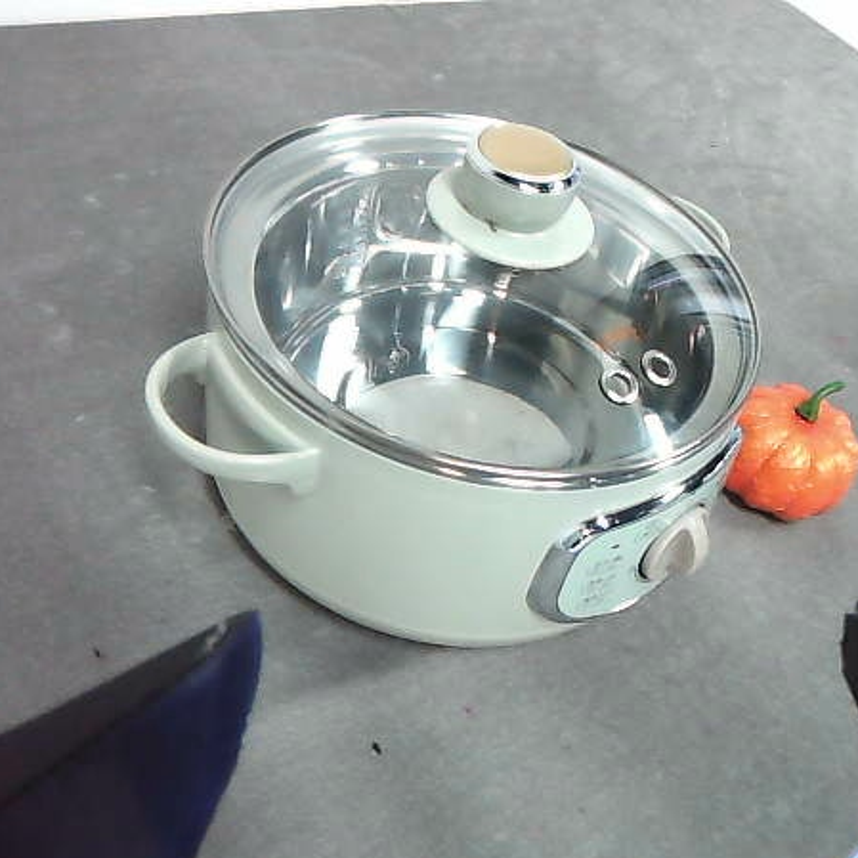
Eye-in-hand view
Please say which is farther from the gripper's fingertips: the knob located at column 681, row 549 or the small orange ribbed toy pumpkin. small orange ribbed toy pumpkin
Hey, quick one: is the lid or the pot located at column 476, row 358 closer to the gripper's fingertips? lid
